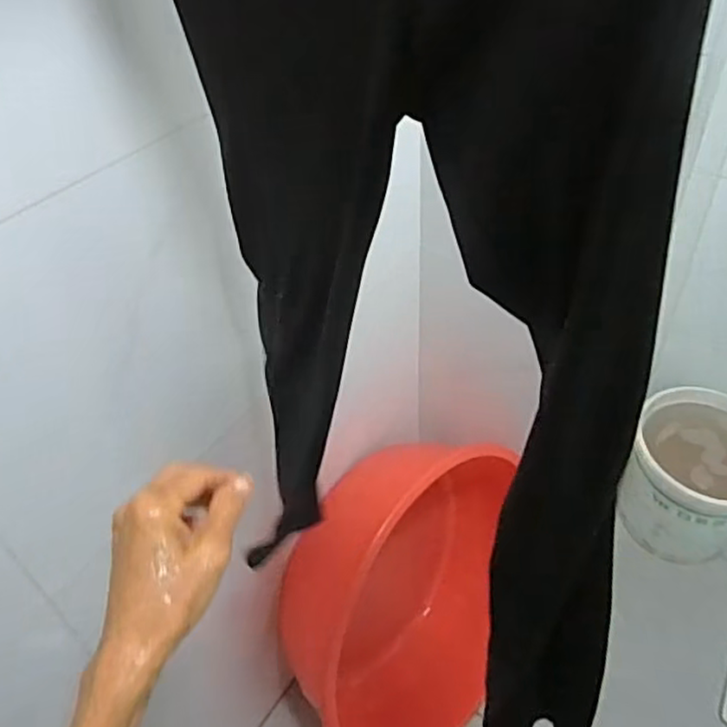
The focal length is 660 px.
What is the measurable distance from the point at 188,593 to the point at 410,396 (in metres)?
1.037

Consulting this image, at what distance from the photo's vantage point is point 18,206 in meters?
0.517

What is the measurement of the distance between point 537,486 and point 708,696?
1.338 metres

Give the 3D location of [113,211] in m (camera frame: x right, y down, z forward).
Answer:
(-0.222, -0.139, 0.582)

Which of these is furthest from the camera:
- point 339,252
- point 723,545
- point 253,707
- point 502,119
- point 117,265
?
point 723,545

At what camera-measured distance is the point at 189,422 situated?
0.795m

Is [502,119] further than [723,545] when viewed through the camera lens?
No

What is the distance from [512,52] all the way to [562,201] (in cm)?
7.7

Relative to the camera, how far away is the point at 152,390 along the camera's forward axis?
2.412 ft

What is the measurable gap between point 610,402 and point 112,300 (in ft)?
1.537

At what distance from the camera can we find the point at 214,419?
0.824 metres

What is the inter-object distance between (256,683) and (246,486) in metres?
1.047

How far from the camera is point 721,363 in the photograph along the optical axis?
1.746m

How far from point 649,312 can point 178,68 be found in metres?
0.454

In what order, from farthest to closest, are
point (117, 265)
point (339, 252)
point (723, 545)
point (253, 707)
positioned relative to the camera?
1. point (723, 545)
2. point (253, 707)
3. point (117, 265)
4. point (339, 252)

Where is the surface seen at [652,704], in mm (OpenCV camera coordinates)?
(623, 719, 1485)

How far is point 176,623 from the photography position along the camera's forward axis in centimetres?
39.1

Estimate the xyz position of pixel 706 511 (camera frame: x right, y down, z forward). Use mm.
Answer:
(709, 296, 1375)

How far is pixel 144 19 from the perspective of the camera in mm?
524

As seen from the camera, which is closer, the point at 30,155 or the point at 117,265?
the point at 30,155

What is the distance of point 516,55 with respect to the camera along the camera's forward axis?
0.298m

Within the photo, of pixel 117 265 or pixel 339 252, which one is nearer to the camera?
pixel 339 252

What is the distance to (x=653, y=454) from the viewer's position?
4.818ft
